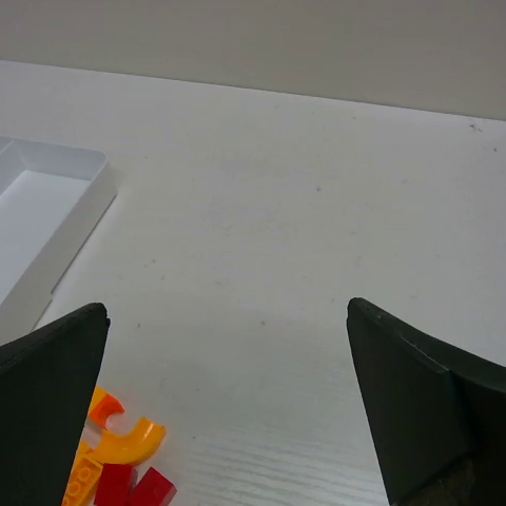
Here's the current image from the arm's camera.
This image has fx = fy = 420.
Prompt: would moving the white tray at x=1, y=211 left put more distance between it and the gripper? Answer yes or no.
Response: Yes

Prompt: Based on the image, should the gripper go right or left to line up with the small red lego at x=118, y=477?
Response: Left

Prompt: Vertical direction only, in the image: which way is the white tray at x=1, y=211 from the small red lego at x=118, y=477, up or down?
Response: Up

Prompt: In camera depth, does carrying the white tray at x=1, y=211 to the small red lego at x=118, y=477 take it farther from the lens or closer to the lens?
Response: Closer

